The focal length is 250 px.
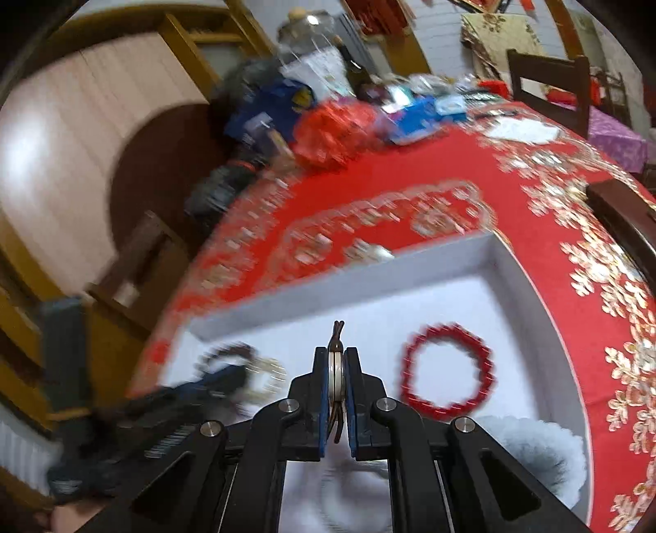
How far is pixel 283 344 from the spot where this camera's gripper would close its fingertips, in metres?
0.107

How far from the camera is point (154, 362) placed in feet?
1.085

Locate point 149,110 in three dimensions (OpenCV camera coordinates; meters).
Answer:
(-0.939, -0.943, 0.803)

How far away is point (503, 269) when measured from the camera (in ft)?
0.504

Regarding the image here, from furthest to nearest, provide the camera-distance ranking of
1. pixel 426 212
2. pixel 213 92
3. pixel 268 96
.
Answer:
pixel 213 92 > pixel 268 96 > pixel 426 212

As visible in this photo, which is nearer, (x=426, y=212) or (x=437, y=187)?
(x=426, y=212)

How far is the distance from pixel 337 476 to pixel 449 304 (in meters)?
0.143

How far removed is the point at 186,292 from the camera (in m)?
0.433

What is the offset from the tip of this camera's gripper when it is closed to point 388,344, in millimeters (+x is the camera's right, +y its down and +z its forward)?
(42, 2, 48)

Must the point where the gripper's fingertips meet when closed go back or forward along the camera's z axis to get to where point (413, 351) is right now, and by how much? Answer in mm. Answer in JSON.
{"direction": "forward", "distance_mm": 31}

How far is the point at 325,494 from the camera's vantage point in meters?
0.119

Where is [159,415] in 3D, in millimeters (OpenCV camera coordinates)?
(-96, 70, 106)

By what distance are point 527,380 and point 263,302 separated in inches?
8.82

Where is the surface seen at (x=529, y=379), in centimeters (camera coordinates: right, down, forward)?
(12.1, 5.4, 11.2)

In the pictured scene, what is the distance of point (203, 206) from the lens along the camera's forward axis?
2.327ft

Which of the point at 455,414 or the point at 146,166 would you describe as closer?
the point at 455,414

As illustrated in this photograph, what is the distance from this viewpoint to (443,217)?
0.242m

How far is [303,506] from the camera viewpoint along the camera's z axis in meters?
0.119

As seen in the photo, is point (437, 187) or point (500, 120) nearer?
point (437, 187)

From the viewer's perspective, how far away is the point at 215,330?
27.0 cm

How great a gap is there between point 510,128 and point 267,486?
57.4 centimetres

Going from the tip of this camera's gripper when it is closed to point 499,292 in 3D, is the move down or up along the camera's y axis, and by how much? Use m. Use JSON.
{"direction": "up", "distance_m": 0.036}

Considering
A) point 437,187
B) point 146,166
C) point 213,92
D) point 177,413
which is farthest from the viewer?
point 213,92

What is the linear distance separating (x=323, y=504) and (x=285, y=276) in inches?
9.69

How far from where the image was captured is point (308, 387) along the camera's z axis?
9.2cm

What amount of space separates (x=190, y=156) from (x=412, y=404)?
4.329 feet

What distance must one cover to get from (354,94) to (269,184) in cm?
40.2
